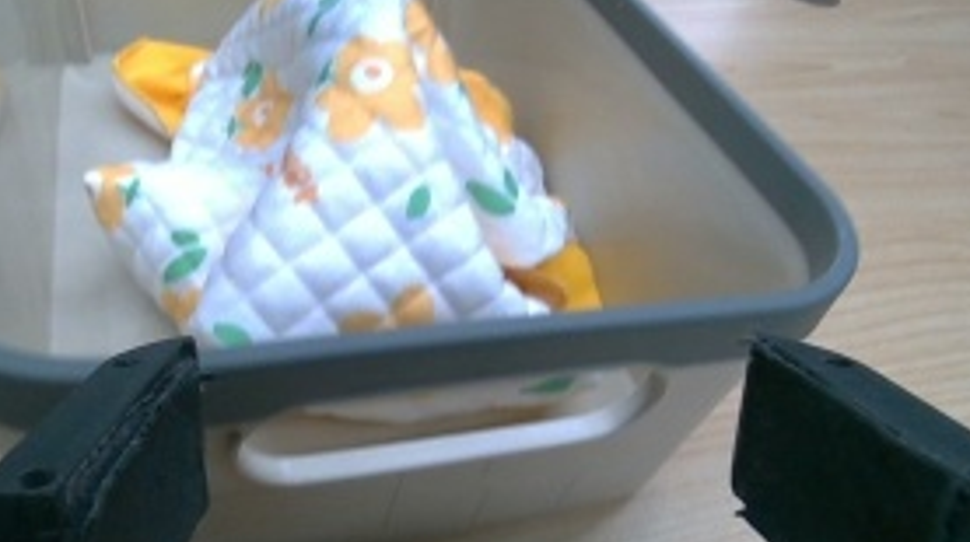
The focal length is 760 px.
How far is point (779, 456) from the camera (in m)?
0.091
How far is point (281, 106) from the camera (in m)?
0.246
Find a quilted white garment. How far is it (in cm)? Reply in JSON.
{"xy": [337, 211], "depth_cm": 16.4}
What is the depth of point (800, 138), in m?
0.378
